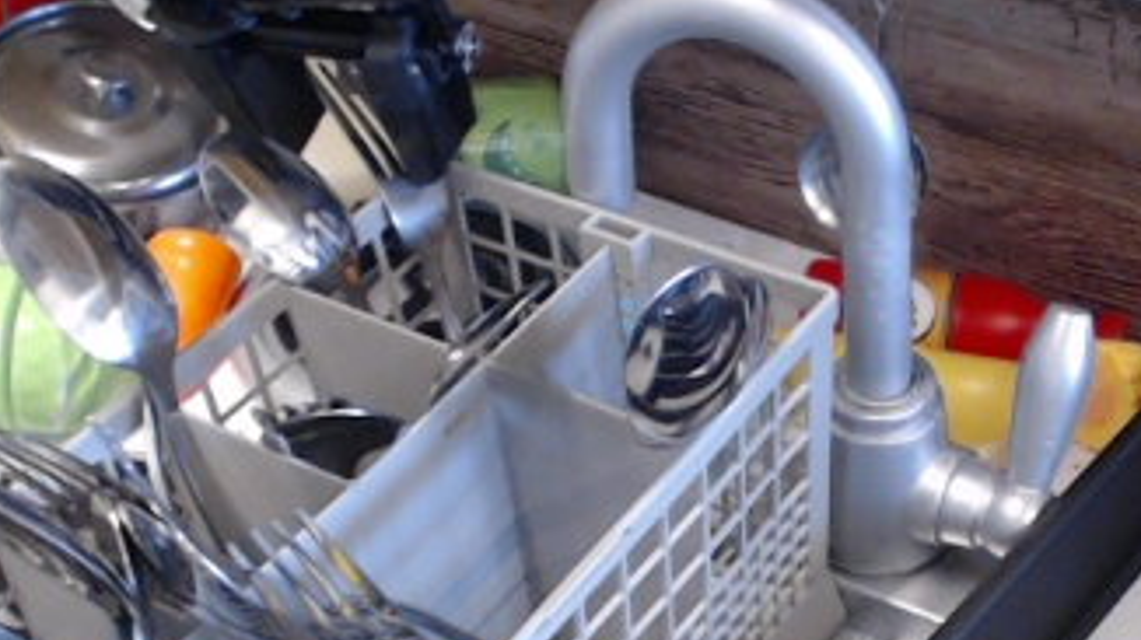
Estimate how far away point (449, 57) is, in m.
0.56
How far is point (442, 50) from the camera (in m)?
0.56
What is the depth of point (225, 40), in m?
0.58
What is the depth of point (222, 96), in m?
0.59
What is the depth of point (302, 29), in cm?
57.0
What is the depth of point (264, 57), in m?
0.60
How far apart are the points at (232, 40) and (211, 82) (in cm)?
1.3
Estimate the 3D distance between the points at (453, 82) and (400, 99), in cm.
2.9
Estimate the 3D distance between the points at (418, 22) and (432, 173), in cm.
4.6
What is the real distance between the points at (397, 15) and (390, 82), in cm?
1.7
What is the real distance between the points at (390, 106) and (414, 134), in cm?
1.1
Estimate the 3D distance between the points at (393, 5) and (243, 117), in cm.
6.7
